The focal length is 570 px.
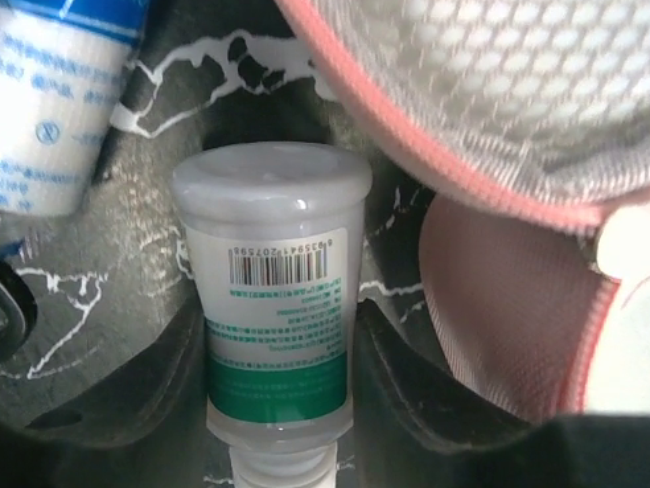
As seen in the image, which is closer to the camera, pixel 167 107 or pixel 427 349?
pixel 167 107

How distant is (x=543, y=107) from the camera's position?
0.082 meters

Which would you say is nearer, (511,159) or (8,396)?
(511,159)

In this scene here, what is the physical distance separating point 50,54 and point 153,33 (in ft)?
0.112

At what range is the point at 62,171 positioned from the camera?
125mm

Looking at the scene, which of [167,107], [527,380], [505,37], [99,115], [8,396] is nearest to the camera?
[505,37]

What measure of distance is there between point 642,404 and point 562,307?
4.76 inches

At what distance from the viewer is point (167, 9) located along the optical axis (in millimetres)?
139

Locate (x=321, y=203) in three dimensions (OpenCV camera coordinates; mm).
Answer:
(-1, -8, 112)

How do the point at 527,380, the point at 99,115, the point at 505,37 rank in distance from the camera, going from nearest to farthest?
the point at 505,37
the point at 527,380
the point at 99,115

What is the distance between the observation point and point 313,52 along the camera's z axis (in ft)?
0.281

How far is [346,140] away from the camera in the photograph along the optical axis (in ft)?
0.512

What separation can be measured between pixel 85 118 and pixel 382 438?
9.1 centimetres

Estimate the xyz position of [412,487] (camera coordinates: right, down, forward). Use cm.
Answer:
(1.0, 2.9, 6.9)

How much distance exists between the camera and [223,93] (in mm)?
148

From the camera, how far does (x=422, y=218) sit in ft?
0.545

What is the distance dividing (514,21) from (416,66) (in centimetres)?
1.5

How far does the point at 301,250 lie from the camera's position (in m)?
0.114

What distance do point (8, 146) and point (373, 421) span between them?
0.094 metres

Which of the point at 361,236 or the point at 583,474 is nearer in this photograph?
the point at 583,474

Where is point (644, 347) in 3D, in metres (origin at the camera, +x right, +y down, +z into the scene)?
(0.098, 0.032, 0.181)

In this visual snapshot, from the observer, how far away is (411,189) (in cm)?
16.3

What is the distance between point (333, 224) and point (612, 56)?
56 mm
